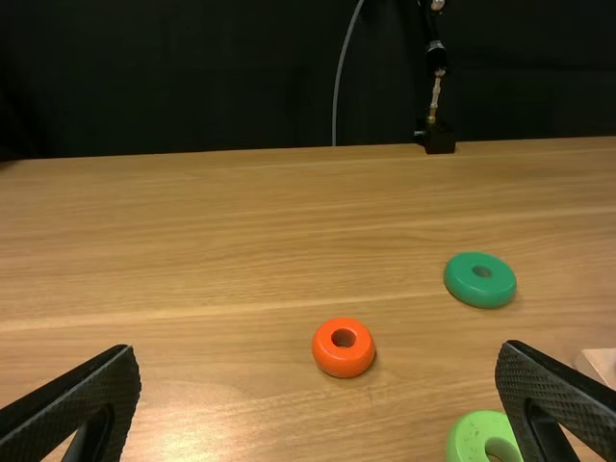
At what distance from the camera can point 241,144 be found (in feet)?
2.287

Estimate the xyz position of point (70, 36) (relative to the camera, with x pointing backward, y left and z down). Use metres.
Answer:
(-0.574, 0.371, -0.298)

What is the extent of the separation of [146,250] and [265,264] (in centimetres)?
12.2

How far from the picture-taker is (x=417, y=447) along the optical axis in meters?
0.215

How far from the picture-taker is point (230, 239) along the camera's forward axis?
39.2 cm

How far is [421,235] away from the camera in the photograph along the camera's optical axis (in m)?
0.398

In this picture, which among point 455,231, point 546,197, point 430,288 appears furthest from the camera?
point 546,197

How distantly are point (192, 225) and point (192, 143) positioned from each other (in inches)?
12.73

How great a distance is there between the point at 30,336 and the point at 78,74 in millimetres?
490

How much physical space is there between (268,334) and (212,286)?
7.7 cm

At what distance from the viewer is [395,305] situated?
0.311 m

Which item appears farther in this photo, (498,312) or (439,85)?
(439,85)

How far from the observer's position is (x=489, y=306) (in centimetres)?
30.3

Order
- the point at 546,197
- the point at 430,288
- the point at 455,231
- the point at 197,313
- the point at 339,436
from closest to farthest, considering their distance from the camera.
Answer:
the point at 339,436 < the point at 197,313 < the point at 430,288 < the point at 455,231 < the point at 546,197

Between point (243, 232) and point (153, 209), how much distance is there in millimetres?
122

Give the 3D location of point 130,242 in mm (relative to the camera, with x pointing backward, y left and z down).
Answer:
(-386, 186, 13)

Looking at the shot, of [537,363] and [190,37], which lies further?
[190,37]

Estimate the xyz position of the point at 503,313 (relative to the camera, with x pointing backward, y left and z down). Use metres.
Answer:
(-0.304, -0.157, 0.069)

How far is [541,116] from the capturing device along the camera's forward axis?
730 mm

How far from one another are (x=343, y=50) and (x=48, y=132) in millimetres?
527

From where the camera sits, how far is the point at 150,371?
258mm

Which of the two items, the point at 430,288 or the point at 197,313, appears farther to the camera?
the point at 430,288

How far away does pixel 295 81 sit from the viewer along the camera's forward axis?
648 millimetres
